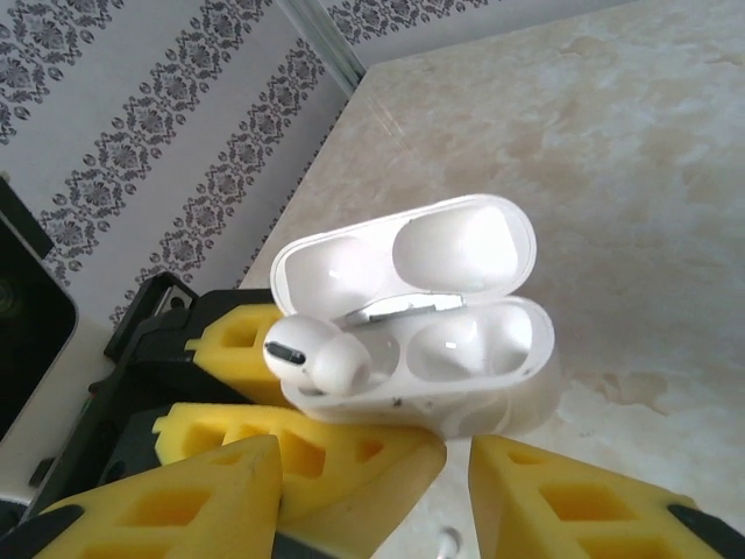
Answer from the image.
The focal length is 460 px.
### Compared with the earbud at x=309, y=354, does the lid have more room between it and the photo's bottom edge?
yes

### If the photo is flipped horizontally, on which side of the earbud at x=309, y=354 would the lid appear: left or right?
left

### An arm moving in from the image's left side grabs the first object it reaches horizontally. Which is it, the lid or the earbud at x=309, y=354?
the earbud

